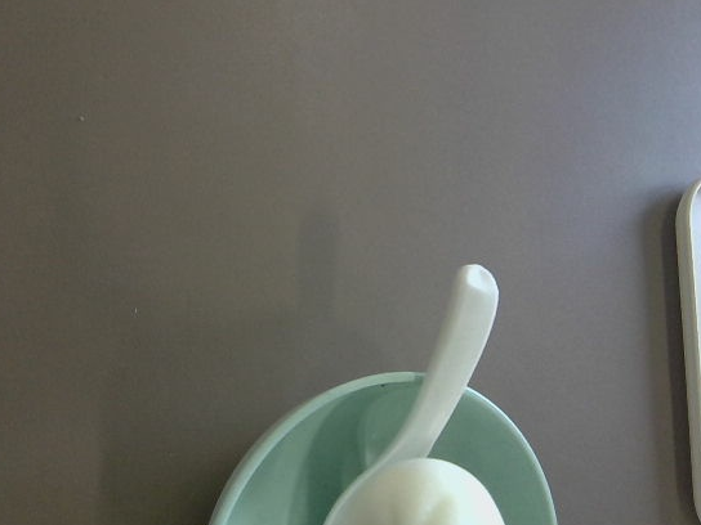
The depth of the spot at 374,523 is 17.7 centimetres.
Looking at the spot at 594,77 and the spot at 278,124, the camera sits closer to the spot at 278,124.
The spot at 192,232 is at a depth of 25.4 centimetres.
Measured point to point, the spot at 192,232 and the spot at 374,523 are 13.9 centimetres apart.
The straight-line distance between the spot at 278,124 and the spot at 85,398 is 14.2 centimetres.
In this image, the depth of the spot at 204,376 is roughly 24.8 centimetres.
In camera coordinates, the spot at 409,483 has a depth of 18.1 centimetres.
